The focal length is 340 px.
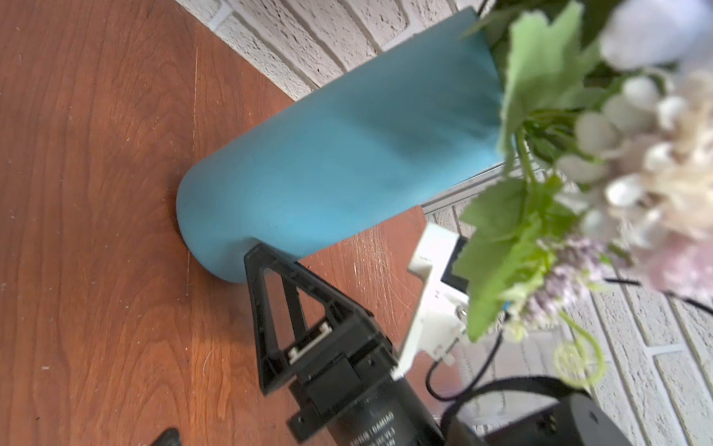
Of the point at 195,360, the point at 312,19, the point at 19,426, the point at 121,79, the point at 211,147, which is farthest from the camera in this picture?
the point at 312,19

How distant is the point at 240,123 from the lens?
34.3cm

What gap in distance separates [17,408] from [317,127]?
0.638 ft

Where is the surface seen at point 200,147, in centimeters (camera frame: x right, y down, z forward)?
(-13.7, -6.0, 28.6)

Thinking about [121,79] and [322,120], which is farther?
[121,79]

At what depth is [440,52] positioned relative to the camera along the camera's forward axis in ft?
0.557

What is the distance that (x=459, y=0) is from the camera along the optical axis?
0.429 meters

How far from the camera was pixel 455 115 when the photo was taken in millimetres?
172

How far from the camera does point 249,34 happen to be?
0.398 meters

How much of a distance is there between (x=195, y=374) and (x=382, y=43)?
413mm

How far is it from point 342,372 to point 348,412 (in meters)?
0.030

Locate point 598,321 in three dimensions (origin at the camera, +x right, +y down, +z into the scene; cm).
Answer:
(41.6, 16.5, 64.0)

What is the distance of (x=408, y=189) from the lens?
196 millimetres

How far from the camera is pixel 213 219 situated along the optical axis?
0.717 ft

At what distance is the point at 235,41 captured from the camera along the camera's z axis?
399 mm

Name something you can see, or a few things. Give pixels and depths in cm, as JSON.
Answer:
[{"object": "vase", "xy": [339, 167], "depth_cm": 19.0}]

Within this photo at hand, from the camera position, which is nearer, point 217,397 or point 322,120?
point 322,120

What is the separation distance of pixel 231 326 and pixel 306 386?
0.108 metres
